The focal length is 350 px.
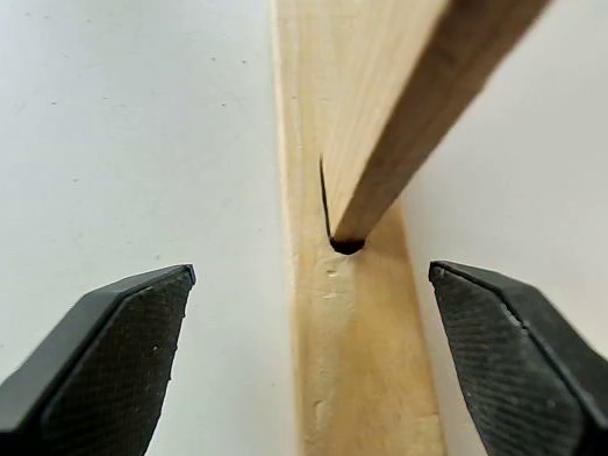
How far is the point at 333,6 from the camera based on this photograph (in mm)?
127

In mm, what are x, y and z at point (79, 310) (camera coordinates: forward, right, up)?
(64, -41, -15)

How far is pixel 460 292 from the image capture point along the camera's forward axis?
0.266ft

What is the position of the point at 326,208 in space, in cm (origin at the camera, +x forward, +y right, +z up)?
(10.1, 0.6, 0.5)

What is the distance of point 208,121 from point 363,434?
0.367ft

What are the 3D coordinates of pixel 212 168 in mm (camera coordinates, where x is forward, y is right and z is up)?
(124, -32, 21)

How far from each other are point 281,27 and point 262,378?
11.4cm

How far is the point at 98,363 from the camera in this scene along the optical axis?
0.06m

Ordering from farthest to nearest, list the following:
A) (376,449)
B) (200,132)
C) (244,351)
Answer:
(200,132) → (244,351) → (376,449)

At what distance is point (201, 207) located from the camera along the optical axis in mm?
118

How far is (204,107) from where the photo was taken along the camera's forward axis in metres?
0.13

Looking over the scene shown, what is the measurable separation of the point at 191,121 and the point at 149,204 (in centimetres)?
3.5

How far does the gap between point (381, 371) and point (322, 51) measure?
0.10m

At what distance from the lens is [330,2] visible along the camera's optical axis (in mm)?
127

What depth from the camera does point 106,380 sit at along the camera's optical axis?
0.06 m

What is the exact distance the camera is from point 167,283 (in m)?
0.08

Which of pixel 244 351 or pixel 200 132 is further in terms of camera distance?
pixel 200 132

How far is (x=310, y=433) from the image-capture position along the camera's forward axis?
0.08 metres

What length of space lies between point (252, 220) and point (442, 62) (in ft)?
0.28

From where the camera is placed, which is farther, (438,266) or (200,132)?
(200,132)

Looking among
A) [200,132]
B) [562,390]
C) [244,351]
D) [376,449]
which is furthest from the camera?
[200,132]

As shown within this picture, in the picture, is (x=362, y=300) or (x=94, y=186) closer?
(x=362, y=300)
